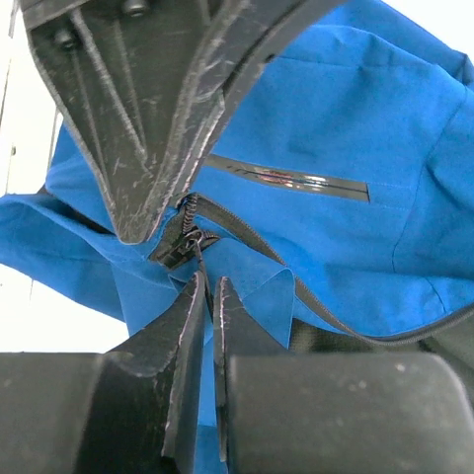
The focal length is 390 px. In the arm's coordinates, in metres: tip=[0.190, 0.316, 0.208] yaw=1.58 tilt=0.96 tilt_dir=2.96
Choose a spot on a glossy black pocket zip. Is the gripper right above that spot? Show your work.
Glossy black pocket zip: pixel (288, 180)
Spot straight below the gripper: (165, 273)
Gap right in the image ≈ 0.100 m
Gap up in the image ≈ 0.079 m
Image right, in the arm's axes = (cos(yaw), sin(yaw)) = (cos(1.58), sin(1.58)) = (-0.009, 1.000)
Image up, in the arm's axes = (-sin(yaw), cos(yaw)) = (-1.000, -0.009)
Move = gap right × image right + gap up × image up = 0.100 × (-0.009, 1.000) + 0.079 × (-1.000, -0.009) = (-0.080, 0.099) m
Goal = tip + move = (0.190, 0.316) + (-0.080, 0.099) = (0.110, 0.415) m
Length of the move = √((-0.080)² + 0.099²) = 0.127 m
Lined up (within 0.02 m)? 0.127 ≥ 0.02, so no
